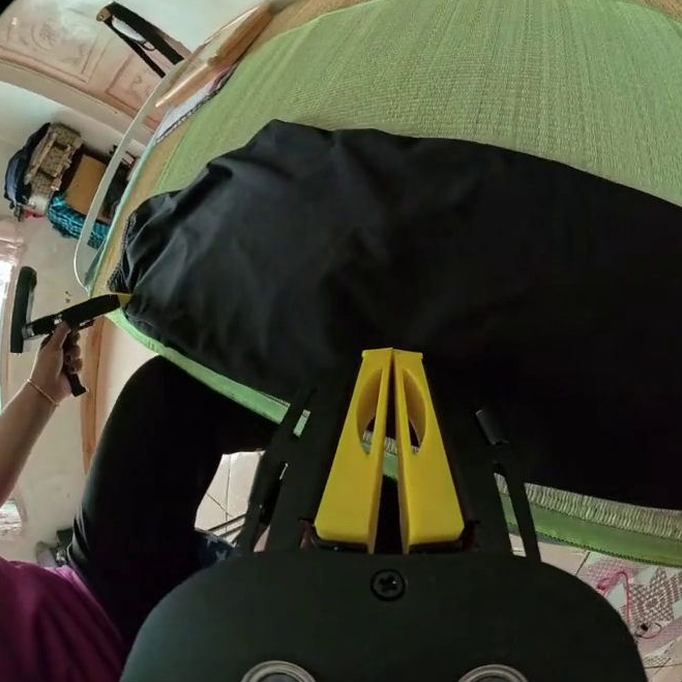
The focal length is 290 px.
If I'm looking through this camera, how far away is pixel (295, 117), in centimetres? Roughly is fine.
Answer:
41 cm
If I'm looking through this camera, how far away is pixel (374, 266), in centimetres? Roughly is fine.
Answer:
28 cm
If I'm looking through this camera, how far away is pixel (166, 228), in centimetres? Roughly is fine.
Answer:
49 cm
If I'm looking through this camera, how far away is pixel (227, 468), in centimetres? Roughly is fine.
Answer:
134 cm
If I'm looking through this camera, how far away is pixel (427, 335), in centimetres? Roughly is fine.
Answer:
24 cm
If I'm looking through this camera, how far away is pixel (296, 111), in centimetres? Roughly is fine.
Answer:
41 cm
